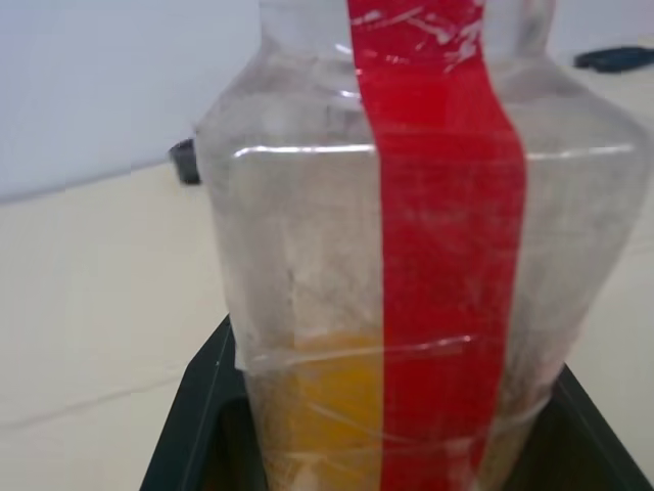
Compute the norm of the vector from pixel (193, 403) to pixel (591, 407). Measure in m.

The distance from pixel (193, 403) to pixel (591, 407) is 0.064 m.

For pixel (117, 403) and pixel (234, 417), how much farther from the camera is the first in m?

The camera's distance to pixel (117, 403) is greater than its distance to pixel (234, 417) by 0.122 m.

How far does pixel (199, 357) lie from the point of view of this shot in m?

From the viewpoint of this photo, pixel (199, 357) is 0.075 m away.

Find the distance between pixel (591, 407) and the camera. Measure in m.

From the viewpoint of this photo, pixel (591, 407) is 0.065 m away.

